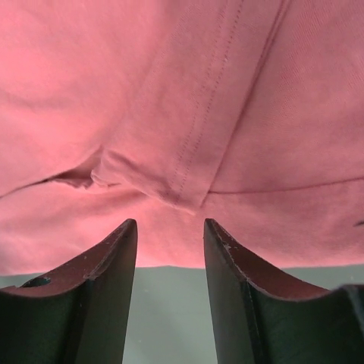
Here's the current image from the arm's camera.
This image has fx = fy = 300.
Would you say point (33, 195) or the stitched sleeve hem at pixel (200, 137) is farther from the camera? point (33, 195)
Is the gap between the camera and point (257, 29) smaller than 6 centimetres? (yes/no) no
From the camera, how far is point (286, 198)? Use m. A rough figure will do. 0.15
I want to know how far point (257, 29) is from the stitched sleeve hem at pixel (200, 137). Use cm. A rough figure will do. 6
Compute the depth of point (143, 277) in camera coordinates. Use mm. 262
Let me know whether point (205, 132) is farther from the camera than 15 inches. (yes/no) no
